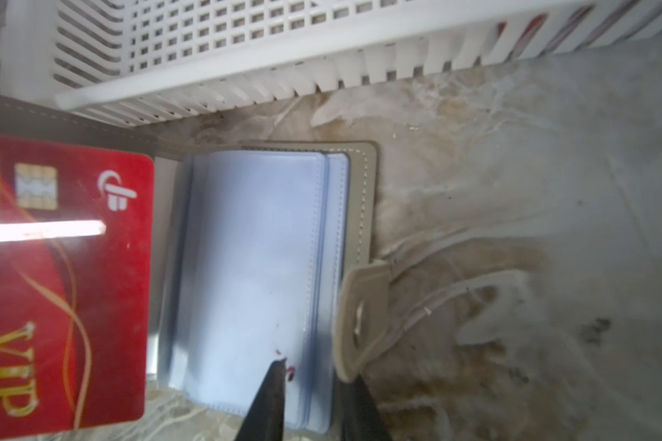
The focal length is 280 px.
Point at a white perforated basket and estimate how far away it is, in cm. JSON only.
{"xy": [131, 44], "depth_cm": 15.9}
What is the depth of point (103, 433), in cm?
13.8
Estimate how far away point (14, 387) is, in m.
0.08
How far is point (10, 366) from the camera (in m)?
0.08
